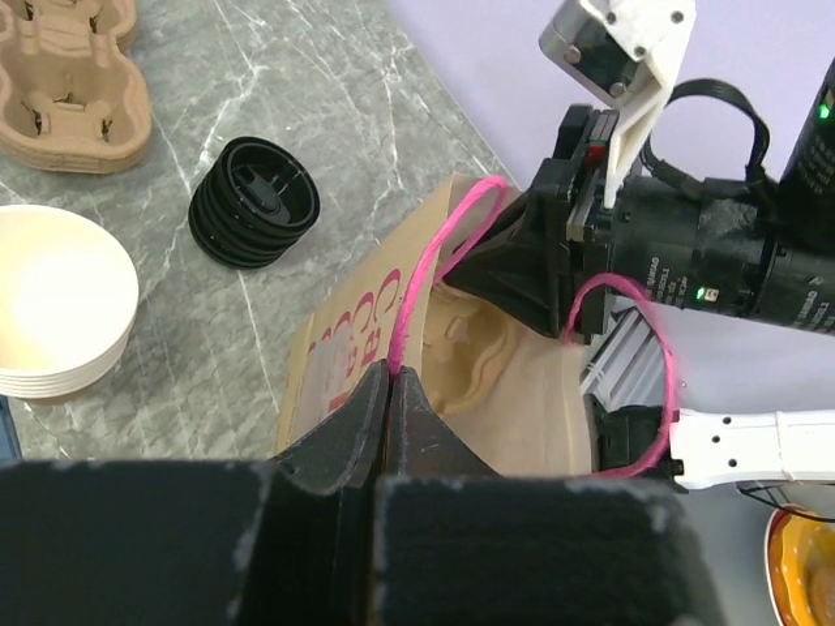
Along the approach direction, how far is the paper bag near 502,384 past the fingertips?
8.8 cm
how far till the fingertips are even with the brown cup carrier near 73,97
31.7 cm
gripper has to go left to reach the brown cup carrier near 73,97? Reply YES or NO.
YES
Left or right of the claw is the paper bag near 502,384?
Right
